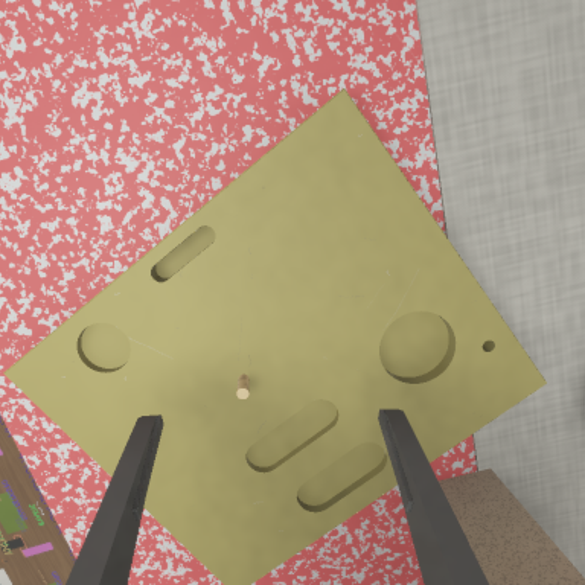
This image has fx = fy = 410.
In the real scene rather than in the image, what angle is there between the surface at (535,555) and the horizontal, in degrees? 90 deg
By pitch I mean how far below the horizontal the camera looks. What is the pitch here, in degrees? 76 deg
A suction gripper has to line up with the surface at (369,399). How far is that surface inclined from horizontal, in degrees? 0 deg
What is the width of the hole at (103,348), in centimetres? 2 cm
